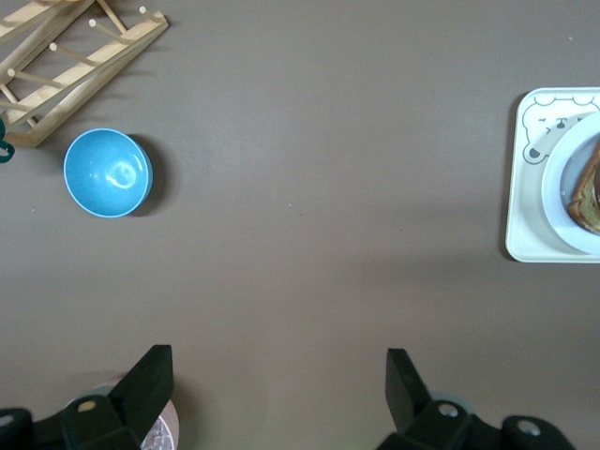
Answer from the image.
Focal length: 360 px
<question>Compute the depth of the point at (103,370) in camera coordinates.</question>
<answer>About 25.9in from the camera.</answer>
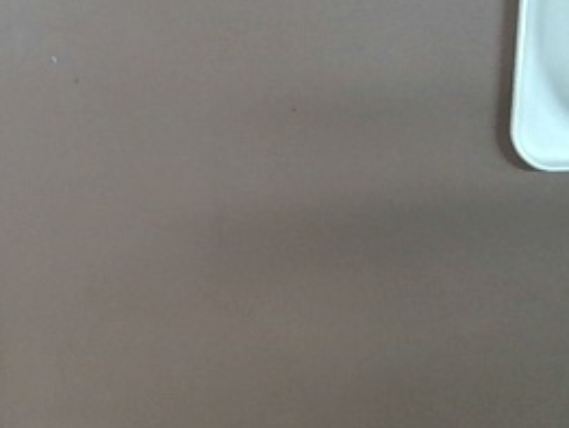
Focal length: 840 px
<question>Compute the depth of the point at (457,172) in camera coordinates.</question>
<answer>About 27.0in from the camera.</answer>
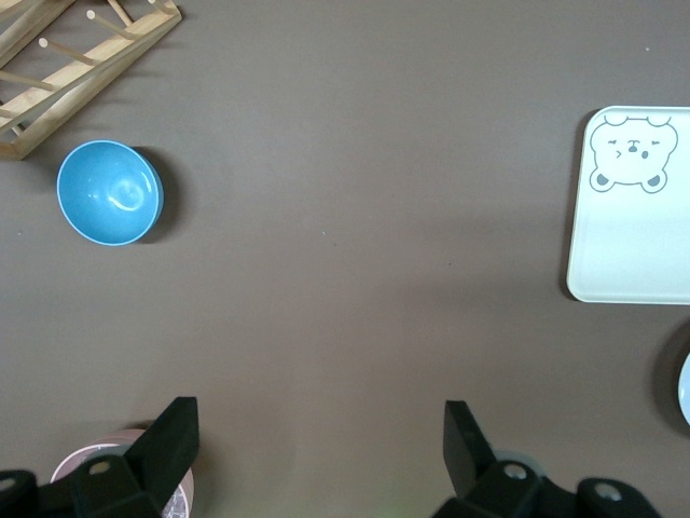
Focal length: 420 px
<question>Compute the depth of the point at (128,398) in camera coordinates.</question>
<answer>About 25.5in from the camera.</answer>
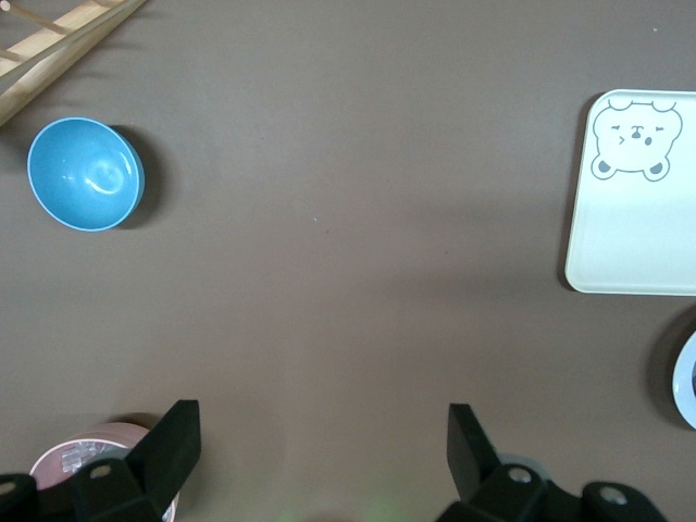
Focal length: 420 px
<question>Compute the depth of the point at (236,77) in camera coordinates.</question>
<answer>About 20.9in from the camera.</answer>
